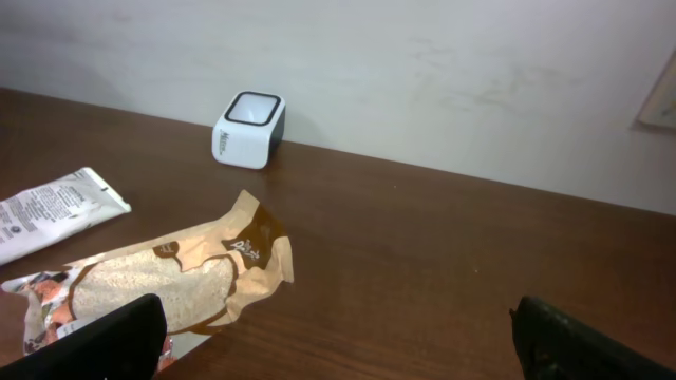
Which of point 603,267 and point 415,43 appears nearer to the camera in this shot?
point 603,267

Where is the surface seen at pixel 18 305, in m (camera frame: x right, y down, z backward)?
(-0.259, 0.096, -0.278)

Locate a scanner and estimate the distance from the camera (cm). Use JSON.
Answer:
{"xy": [251, 129], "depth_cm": 51.6}

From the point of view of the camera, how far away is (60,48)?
2.181 ft

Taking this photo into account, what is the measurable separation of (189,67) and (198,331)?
52.7 cm

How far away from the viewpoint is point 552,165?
578 mm

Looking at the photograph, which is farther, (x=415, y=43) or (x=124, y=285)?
(x=415, y=43)

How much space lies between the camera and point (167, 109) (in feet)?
2.23

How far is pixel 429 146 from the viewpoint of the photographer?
607 millimetres

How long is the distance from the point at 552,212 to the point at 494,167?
119mm

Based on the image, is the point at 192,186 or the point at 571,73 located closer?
the point at 192,186

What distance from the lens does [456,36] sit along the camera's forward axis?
0.52 meters

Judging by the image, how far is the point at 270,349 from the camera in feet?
0.89

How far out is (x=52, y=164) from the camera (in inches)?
18.91

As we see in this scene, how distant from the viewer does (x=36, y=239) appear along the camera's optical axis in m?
0.33

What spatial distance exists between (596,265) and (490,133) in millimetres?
252

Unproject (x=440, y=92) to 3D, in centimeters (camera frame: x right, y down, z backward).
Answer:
(17.5, -15.9, -56.3)

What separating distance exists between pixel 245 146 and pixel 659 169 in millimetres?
660
